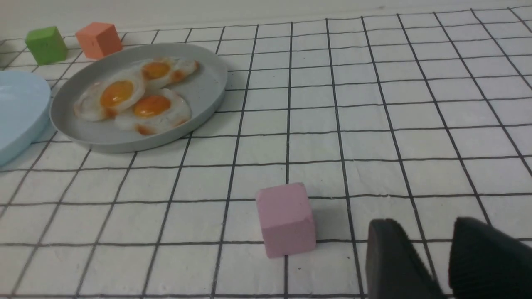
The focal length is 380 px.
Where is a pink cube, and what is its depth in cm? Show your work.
Pixel: (283, 204)
Edges: (279, 186), (293, 254)
Span in the image = √((293 − 279)² + (254 − 186)²) = 69 px
Actual span ≈ 4.7 cm
Distance = focal length × actual span ÷ span in the image = 380 × 4.7 ÷ 69 = 25.9 cm
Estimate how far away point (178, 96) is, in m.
0.401
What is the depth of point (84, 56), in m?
0.504
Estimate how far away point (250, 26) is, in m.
0.524
